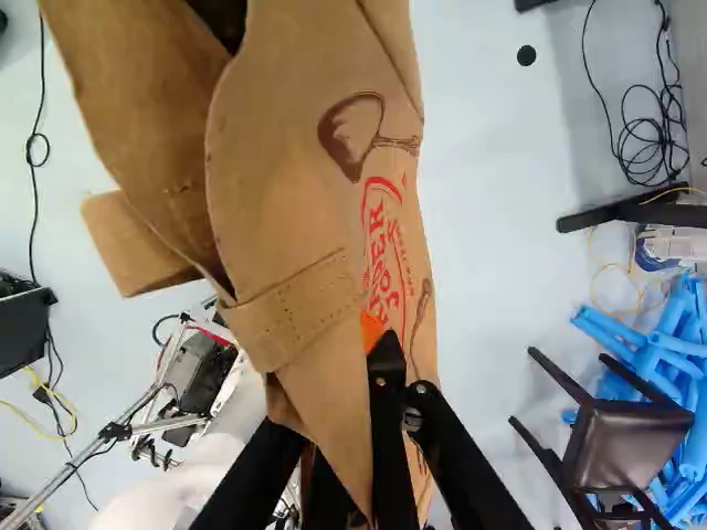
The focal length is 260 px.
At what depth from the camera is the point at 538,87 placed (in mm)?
1041

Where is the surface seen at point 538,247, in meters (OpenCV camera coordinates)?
(0.812, -0.131, 1.218)

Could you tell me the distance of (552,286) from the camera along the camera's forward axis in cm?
126.8

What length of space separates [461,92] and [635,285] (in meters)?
1.250

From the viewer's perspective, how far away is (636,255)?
1.180 m

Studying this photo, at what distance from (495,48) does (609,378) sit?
5.438 feet

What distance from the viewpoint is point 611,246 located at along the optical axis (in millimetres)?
1217

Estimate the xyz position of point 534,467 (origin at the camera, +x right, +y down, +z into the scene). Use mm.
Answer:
(1037, 1164, 1575)

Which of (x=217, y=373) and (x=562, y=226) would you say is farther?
(x=562, y=226)

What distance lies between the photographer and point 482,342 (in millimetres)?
1345

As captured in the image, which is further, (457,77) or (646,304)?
(646,304)

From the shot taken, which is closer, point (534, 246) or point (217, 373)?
point (217, 373)

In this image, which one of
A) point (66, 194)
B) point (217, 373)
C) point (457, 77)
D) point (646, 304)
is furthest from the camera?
point (646, 304)

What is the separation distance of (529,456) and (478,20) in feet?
7.223

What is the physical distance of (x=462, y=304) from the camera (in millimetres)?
1291

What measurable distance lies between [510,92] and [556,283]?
2.860 ft

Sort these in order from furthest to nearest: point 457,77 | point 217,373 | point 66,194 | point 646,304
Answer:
1. point 646,304
2. point 66,194
3. point 457,77
4. point 217,373

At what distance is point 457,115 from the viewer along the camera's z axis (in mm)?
1070

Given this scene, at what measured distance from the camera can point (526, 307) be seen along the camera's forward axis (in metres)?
1.296

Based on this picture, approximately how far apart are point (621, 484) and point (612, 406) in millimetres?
379

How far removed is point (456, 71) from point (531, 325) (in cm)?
119.4

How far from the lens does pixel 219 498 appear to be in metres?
0.083

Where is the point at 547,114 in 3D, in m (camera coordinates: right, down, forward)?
(0.758, -0.667, 1.068)
